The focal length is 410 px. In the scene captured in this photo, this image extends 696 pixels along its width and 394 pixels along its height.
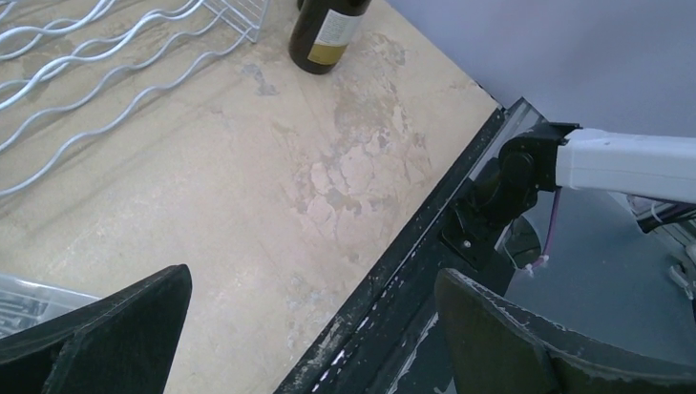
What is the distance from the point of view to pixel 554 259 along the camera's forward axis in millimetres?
594

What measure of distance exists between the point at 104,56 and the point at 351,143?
0.305 meters

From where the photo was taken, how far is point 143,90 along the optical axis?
426mm

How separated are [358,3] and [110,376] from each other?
491mm

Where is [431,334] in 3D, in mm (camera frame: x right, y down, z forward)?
(91, 151, 451)

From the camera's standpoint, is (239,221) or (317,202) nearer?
(239,221)

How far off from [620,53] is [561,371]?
0.735m

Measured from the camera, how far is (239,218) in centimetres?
42.8

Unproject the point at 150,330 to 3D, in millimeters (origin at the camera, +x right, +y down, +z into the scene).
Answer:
(-55, 37, 111)

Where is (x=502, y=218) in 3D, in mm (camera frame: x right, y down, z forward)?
(199, 29, 538)

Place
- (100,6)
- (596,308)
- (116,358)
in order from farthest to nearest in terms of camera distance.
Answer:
(596,308)
(100,6)
(116,358)

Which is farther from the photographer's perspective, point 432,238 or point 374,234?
point 432,238

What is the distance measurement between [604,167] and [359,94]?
1.058 feet

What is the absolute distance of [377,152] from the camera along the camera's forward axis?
0.560 meters

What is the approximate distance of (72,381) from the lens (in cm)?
7.7

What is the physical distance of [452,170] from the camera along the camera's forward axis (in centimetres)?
60.6

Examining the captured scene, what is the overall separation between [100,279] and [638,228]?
0.808 meters

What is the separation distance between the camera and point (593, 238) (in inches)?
25.88

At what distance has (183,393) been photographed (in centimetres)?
33.2

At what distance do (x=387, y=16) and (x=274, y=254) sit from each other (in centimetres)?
50.2

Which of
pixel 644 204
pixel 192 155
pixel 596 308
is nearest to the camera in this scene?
pixel 192 155

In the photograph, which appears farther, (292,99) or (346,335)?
(292,99)

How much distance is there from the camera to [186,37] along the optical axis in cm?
51.2
